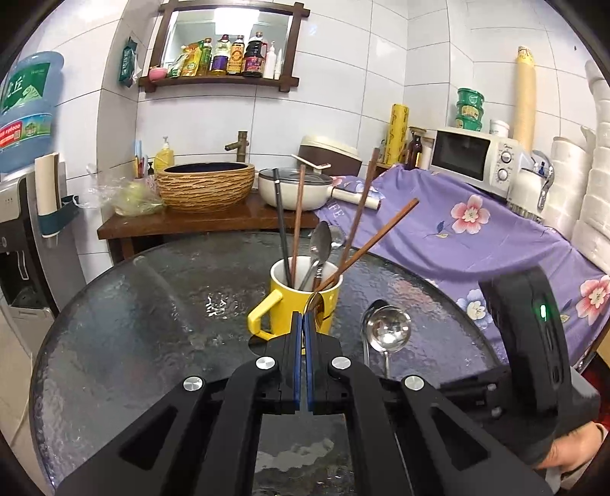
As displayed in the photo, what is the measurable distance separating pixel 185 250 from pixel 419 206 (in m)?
0.878

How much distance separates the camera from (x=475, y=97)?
67.6 cm

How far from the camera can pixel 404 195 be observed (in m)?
0.967

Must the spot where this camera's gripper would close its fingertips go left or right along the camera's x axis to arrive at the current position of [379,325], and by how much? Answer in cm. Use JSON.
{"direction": "right", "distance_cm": 10.2}

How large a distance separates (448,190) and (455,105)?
0.565m

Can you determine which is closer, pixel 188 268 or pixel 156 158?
pixel 188 268

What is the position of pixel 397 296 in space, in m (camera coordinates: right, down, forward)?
(0.185, 0.080, 0.438)

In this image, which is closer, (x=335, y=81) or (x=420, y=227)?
(x=420, y=227)

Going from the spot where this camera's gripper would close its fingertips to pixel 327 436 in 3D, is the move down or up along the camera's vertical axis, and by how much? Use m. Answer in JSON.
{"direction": "down", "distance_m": 0.151}

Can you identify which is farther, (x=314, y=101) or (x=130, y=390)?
(x=314, y=101)

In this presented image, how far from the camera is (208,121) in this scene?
90.7 cm

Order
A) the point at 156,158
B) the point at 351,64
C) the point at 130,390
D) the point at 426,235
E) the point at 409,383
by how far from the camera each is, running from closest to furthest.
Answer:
the point at 409,383
the point at 130,390
the point at 426,235
the point at 156,158
the point at 351,64

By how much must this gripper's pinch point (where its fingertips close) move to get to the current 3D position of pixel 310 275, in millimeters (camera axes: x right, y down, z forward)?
(8, -11, 166)

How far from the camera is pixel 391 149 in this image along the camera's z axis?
110.3 centimetres

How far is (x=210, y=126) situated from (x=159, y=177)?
43.8cm

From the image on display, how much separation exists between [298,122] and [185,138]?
0.570m

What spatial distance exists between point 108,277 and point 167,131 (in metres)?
0.845

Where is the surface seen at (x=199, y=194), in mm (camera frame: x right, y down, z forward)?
(-335, -200, 676)

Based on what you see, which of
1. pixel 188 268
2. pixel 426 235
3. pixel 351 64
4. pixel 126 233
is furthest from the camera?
pixel 351 64

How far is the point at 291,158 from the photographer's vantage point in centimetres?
113.8

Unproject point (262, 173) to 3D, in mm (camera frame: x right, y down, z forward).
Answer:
(-155, -303, 802)

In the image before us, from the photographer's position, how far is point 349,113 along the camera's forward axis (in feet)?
3.628

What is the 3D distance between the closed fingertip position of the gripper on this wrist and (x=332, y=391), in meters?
0.063

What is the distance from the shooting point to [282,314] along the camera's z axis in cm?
26.3

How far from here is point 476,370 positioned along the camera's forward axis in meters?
0.264

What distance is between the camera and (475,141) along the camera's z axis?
2.289ft

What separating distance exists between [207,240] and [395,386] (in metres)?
0.578
